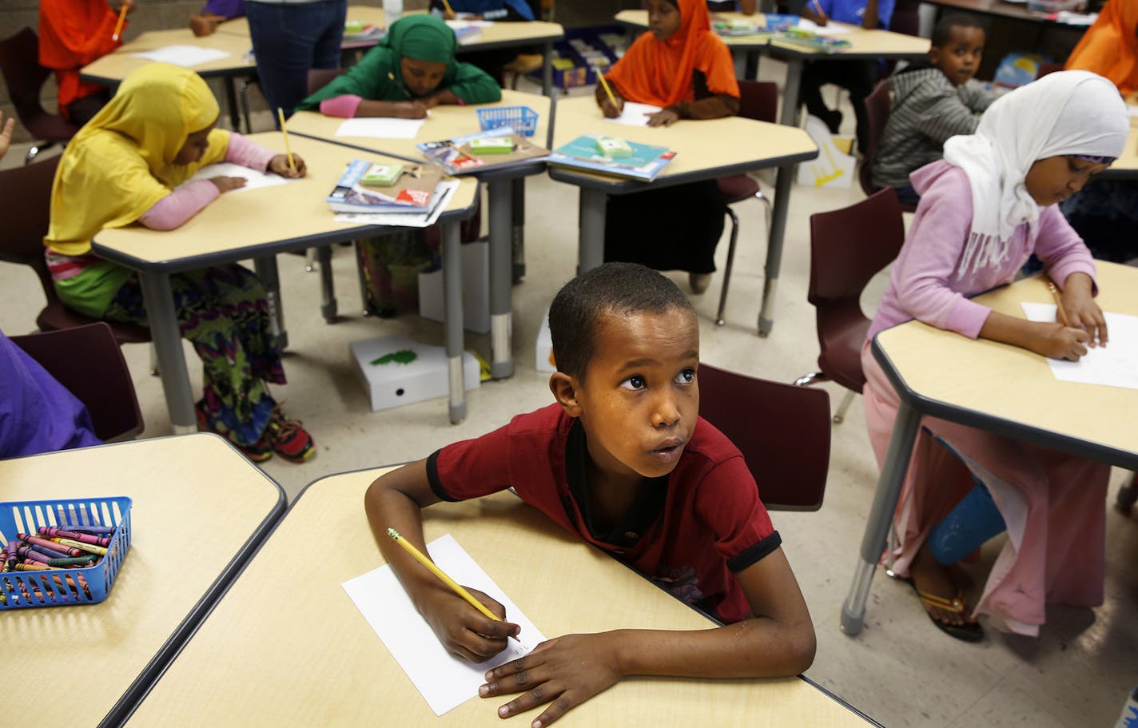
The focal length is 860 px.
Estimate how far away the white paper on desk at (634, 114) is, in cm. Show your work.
Edges: (613, 120), (661, 109)
Physical size ≈ 19.3 cm
Size in pixels = sqrt((661 - 613)^2 + (120 - 109)^2) = 49 px
Distance = focal length * physical size / size in pixels = 860 * 19.3 / 49 = 338.7 cm
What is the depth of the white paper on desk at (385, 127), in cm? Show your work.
Edges: (337, 128), (420, 128)
Physical size ≈ 28.9 cm
Size in pixels = 420 - 337 = 83 px
Distance = focal length * physical size / size in pixels = 860 * 28.9 / 83 = 299.4 cm
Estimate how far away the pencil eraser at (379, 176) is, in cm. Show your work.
Edges: (364, 174), (402, 174)
Physical size ≈ 11.0 cm
Size in pixels = 402 - 364 = 38 px
Distance = focal length * physical size / size in pixels = 860 * 11.0 / 38 = 248.9 cm
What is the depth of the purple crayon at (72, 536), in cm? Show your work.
Edges: (38, 529), (109, 541)
Physical size ≈ 9.8 cm
Size in pixels = sqrt((109 - 38)^2 + (541 - 529)^2) = 72 px
Distance = focal length * physical size / size in pixels = 860 * 9.8 / 72 = 117.1 cm
